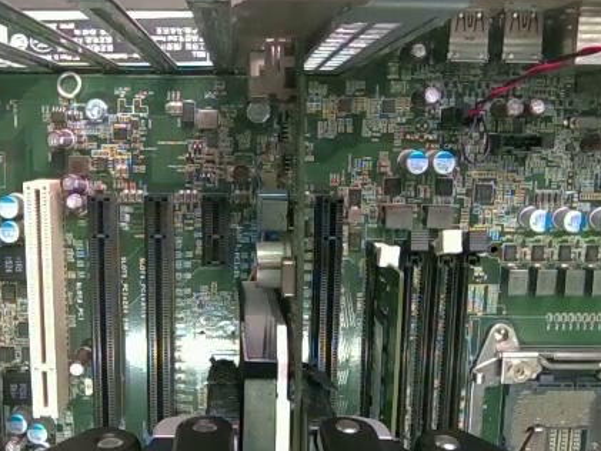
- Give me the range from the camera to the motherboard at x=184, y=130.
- Looks like 19.9 cm.
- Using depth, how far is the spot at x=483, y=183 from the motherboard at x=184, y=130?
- Around 11.0 cm.
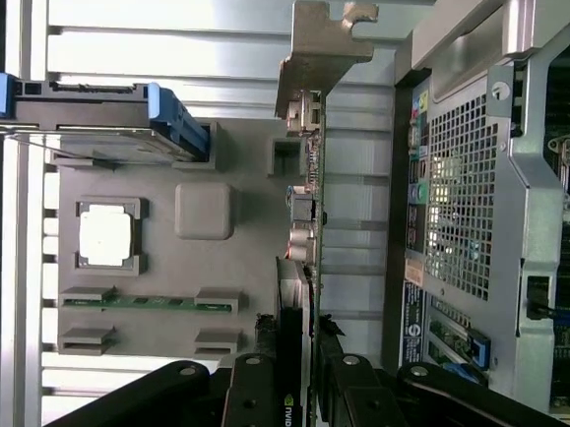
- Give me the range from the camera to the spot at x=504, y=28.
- Looks like 18.3 cm.
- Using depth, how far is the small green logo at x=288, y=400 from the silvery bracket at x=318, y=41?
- Around 11.3 cm.
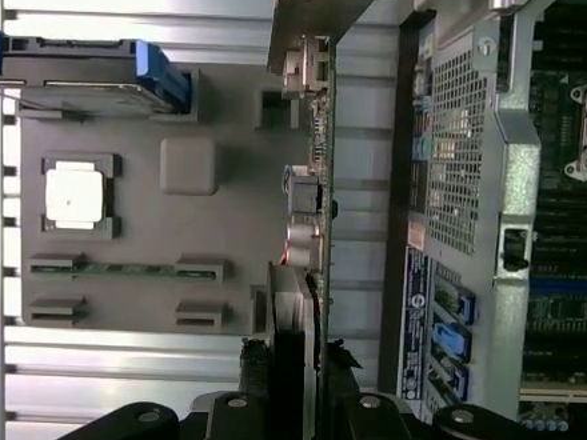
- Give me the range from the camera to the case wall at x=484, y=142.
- Looks like 26.5 cm.
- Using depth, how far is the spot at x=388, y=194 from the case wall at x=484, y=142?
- Around 13.7 cm.
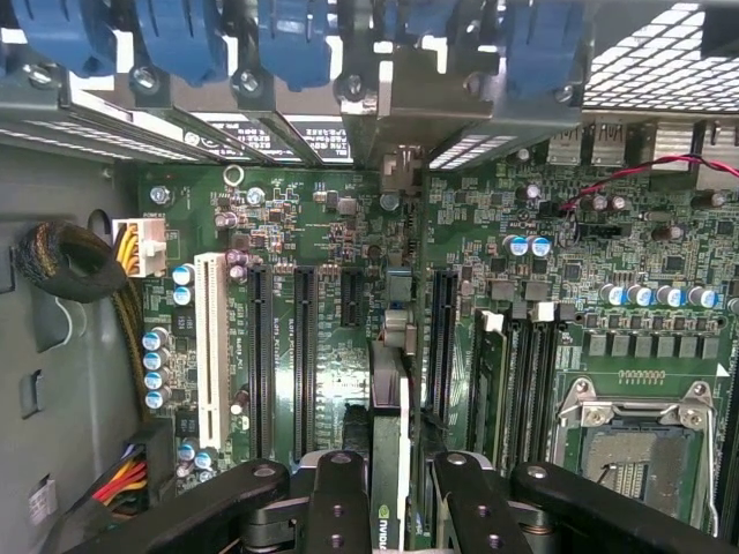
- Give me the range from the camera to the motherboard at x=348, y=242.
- Looks like 20.1 cm.
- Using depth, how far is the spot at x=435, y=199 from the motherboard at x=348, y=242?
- Around 4.3 cm.
